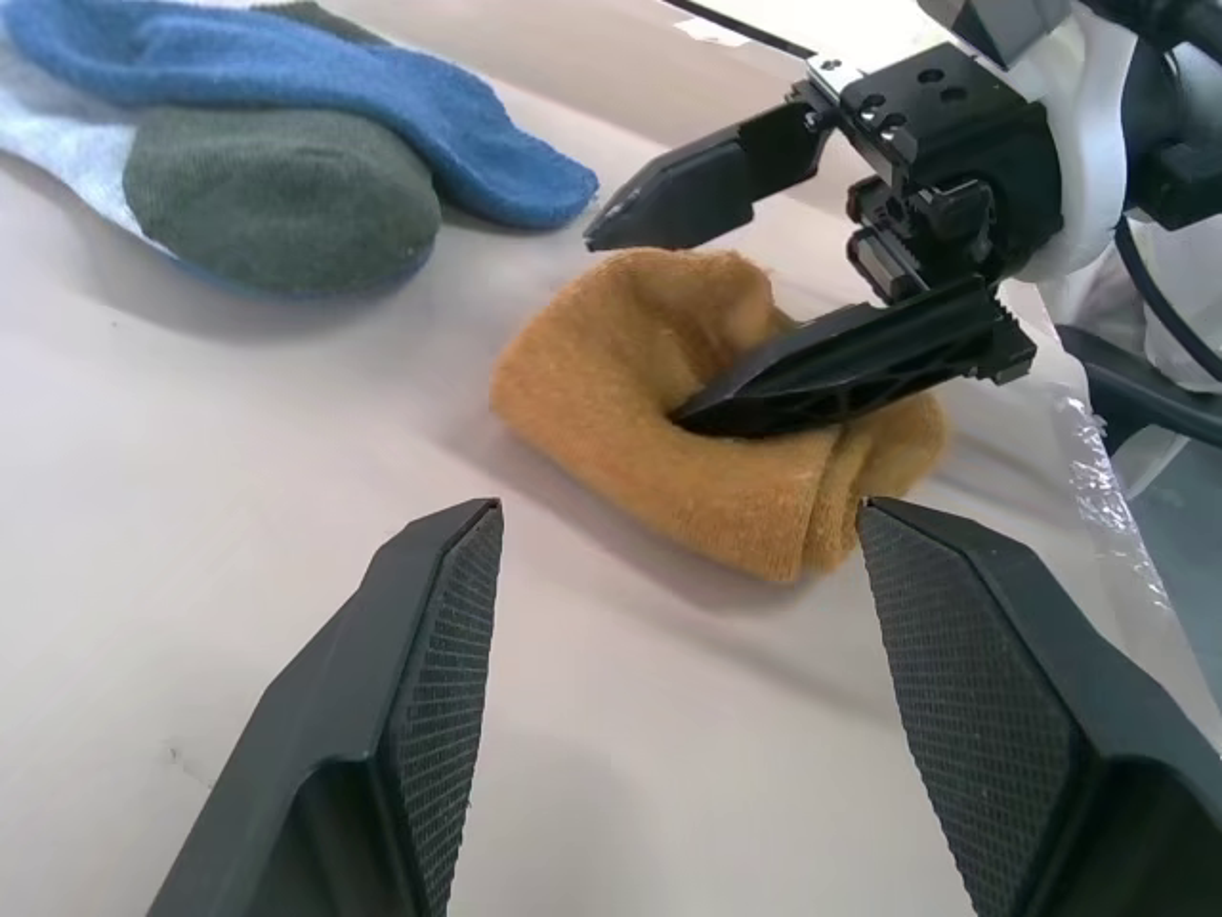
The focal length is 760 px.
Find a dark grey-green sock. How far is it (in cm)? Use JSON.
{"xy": [291, 201], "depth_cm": 17.7}
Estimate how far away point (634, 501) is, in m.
0.160
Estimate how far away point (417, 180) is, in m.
0.203
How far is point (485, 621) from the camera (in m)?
0.098
